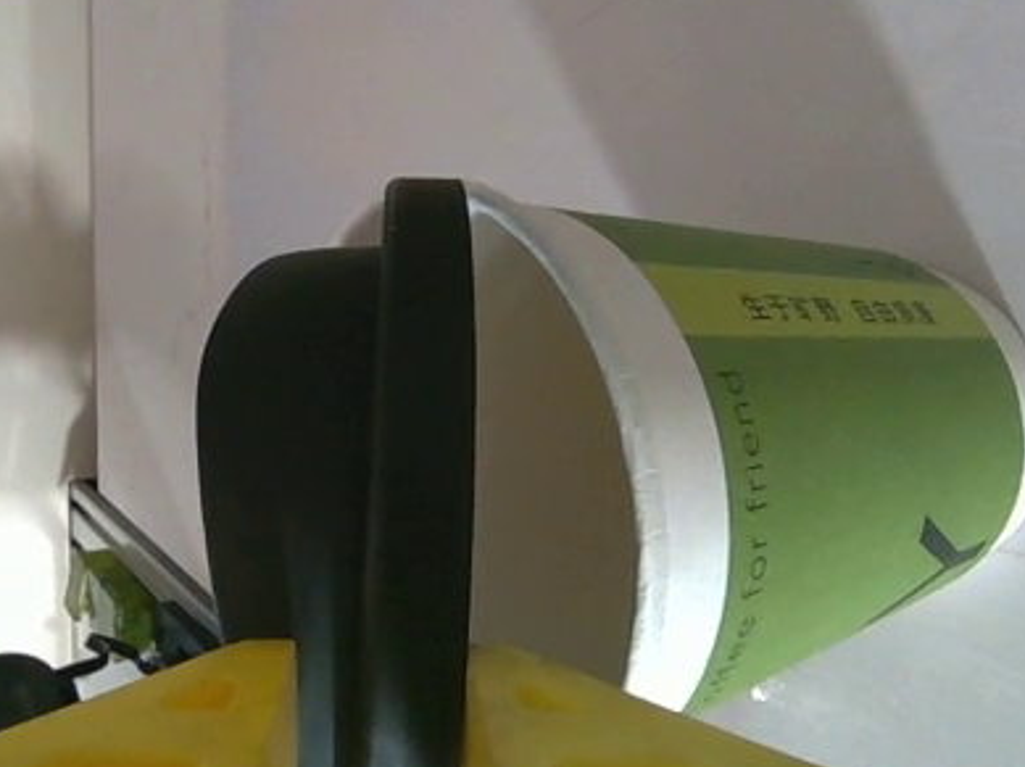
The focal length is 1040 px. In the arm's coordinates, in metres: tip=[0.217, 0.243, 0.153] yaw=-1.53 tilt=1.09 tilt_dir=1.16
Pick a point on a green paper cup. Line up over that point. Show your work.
Green paper cup: pixel (831, 454)
Spot straight below the gripper: (660, 622)
Error right in the picture ≈ -0.003 m
Error up in the picture ≈ 0.014 m
Picture right, in the arm's axes = (cos(yaw), sin(yaw)) = (cos(-1.53), sin(-1.53)) = (0.041, -0.999)
Picture up, in the arm's axes = (-sin(yaw), cos(yaw)) = (0.999, 0.041)
Move = error right × picture right + error up × picture up = -0.003 × (0.041, -0.999) + 0.014 × (0.999, 0.041) = (0.014, 0.004) m
Target = tip + move = (0.217, 0.243) + (0.014, 0.004) = (0.231, 0.247) m
Distance to move = √(0.014² + 0.004²) = 0.015 m
Already lined up (within 0.02 m)? 0.015 < 0.02, so yes
